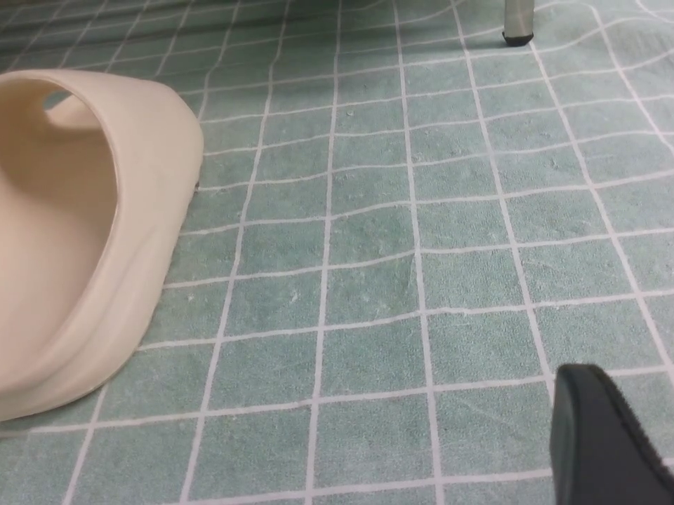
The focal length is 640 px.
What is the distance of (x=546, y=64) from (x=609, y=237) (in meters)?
0.17

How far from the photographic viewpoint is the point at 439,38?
47.8 cm

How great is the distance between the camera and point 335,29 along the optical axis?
1.742 feet

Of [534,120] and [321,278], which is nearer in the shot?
[321,278]

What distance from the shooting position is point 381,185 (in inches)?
14.47

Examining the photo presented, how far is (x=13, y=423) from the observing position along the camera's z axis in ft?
0.95

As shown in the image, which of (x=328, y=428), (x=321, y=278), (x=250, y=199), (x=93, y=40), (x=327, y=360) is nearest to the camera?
(x=328, y=428)

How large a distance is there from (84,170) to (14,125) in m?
0.04

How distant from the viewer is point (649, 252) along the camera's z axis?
284mm

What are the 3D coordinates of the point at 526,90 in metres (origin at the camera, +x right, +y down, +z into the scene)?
(0.122, -0.104, 0.403)

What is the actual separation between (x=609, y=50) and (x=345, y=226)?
0.730 ft

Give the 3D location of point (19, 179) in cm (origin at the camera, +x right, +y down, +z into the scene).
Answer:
(-16.3, -3.7, 34.6)

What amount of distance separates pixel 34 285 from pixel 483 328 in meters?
0.22

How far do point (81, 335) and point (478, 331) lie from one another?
0.17 metres

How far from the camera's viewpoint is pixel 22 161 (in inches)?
13.70

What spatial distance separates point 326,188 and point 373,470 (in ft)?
0.60

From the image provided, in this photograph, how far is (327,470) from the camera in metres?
0.25

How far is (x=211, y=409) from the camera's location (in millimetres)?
279

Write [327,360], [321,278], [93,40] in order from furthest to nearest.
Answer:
[93,40], [321,278], [327,360]

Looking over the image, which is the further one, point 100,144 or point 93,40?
point 93,40

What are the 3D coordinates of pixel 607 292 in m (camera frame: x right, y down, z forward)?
(0.120, 0.018, 0.273)

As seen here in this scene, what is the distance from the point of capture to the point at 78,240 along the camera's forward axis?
0.35 meters

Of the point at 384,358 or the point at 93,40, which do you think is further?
the point at 93,40
